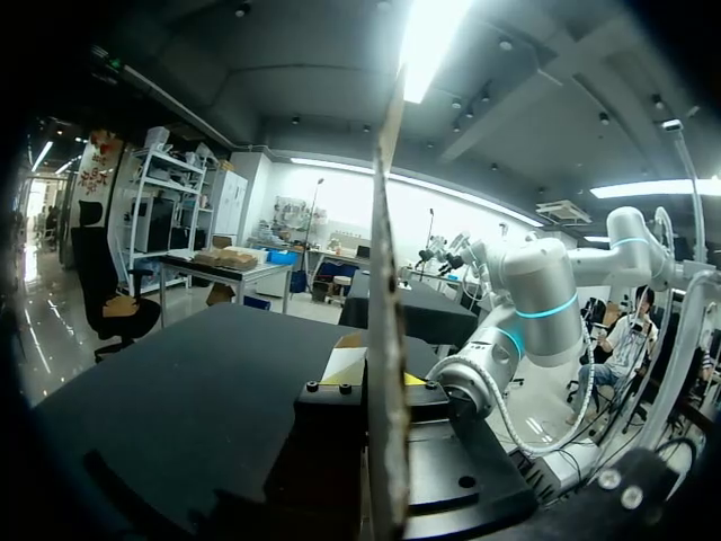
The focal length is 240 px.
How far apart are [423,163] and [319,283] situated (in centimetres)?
300.8

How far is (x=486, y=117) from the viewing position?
214.2 centimetres

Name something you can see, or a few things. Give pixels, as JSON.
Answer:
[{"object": "panel", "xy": [385, 224]}]

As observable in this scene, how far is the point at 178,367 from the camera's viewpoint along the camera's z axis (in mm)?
298

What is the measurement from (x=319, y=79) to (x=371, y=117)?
1.238 meters

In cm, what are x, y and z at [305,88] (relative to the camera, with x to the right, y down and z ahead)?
(-99.2, -289.4, 264.9)

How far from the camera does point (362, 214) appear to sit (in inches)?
184.59

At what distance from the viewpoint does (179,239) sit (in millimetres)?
2389

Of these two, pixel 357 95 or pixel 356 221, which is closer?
pixel 357 95

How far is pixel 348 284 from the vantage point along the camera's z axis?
12.159 ft

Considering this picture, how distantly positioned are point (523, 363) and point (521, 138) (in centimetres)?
329.5

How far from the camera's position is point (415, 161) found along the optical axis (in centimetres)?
418.1

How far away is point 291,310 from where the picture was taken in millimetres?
2980

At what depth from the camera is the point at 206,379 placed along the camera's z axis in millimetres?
306

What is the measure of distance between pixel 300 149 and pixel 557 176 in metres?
5.092

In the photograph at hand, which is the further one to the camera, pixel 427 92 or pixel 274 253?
pixel 427 92

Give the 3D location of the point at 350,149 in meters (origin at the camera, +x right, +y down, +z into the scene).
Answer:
(-0.389, -2.500, 4.100)

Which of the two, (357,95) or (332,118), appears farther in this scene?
(332,118)
